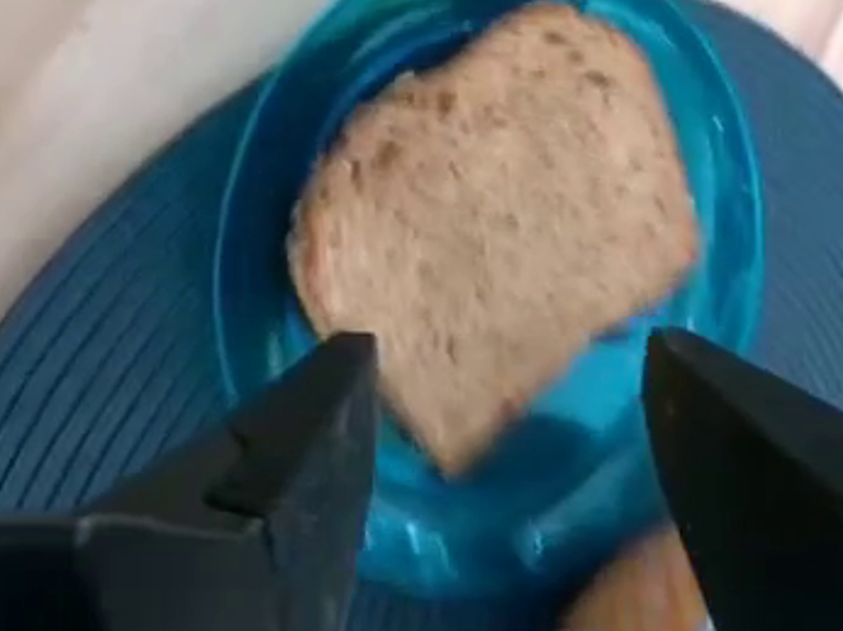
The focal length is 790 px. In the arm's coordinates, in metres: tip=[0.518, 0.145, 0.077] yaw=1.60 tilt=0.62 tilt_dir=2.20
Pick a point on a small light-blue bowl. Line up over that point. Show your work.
Small light-blue bowl: pixel (483, 534)
Where the gripper would land: (337, 297)
Offset right in the image ≈ 0.043 m
Offset up in the image ≈ -0.064 m
Image right, in the arm's axes = (cos(yaw), sin(yaw)) = (cos(1.60), sin(1.60)) = (-0.029, 1.000)
Image up, in the arm's axes = (-sin(yaw), cos(yaw)) = (-1.000, -0.029)
Move = offset right × image right + offset up × image up = 0.043 × (-0.029, 1.000) + (-0.064) × (-1.000, -0.029) = (0.063, 0.045) m
Goal = tip + move = (0.518, 0.145) + (0.063, 0.045) = (0.581, 0.190) m
Distance to move = √(0.063² + 0.045²) = 0.077 m
Lined up before moving (within 0.02 m)? 0.077 ≥ 0.02, so no
